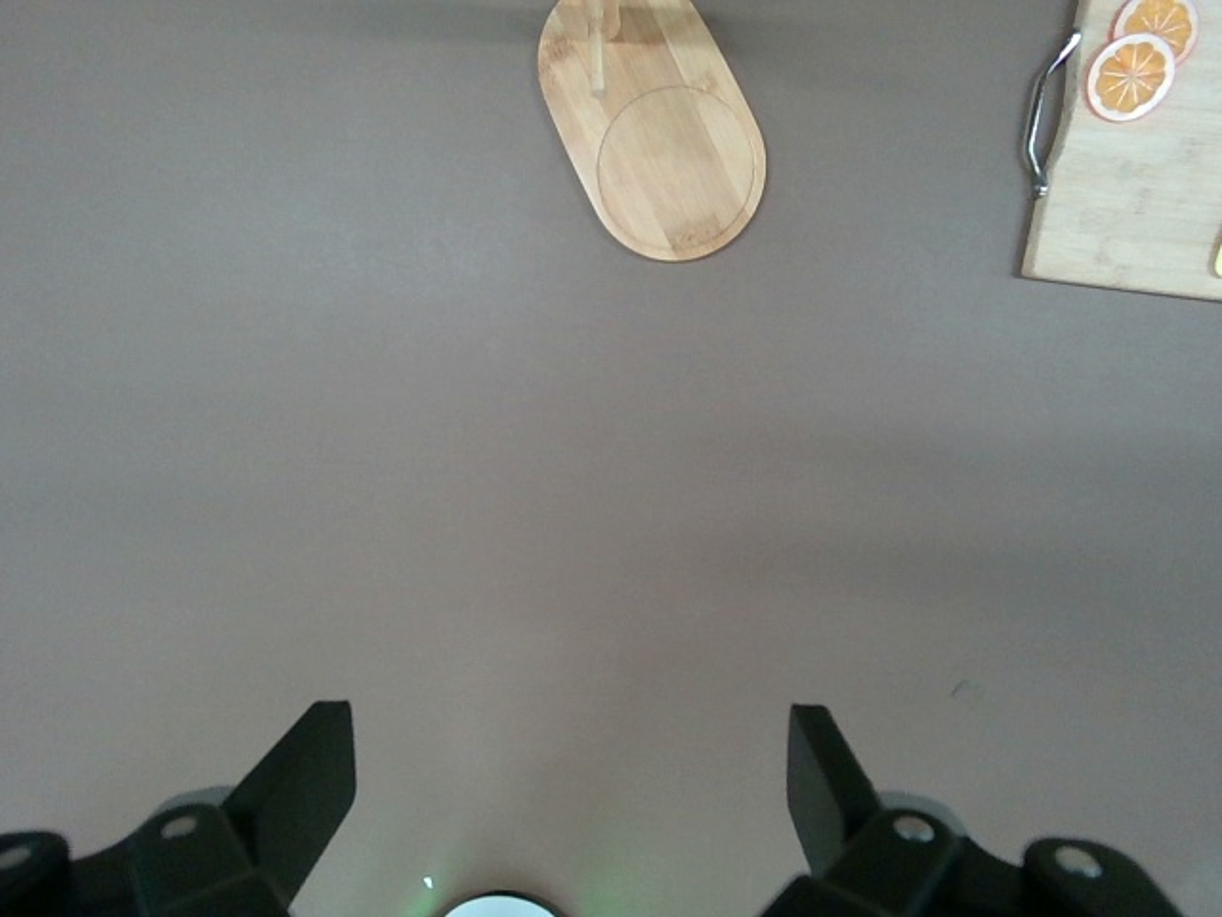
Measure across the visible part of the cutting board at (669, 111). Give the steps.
True size ~ 13.7 cm
Edge pixels: (569, 158), (735, 81)
Apparent size = sqrt((735 - 569)**2 + (158 - 81)**2) = 183 px
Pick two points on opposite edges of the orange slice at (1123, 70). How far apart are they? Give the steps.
True size ~ 5.7 cm
Edge pixels: (1103, 50), (1157, 104)
Apparent size = sqrt((1157 - 1103)**2 + (104 - 50)**2) = 76 px
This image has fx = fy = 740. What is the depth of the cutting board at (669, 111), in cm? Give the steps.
Depth = focal length * true size / apparent size = 740 * 13.7 / 183 = 55.4 cm
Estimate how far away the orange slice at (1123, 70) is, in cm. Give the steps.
Depth = focal length * true size / apparent size = 740 * 5.7 / 76 = 55.5 cm
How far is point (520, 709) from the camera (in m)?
0.66
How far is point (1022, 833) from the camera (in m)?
0.67
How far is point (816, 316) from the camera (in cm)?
59.2
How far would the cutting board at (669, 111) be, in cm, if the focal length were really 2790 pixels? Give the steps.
Depth = focal length * true size / apparent size = 2790 * 13.7 / 183 = 208.9 cm
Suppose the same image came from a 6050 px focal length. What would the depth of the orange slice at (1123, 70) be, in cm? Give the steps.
Depth = focal length * true size / apparent size = 6050 * 5.7 / 76 = 453.8 cm
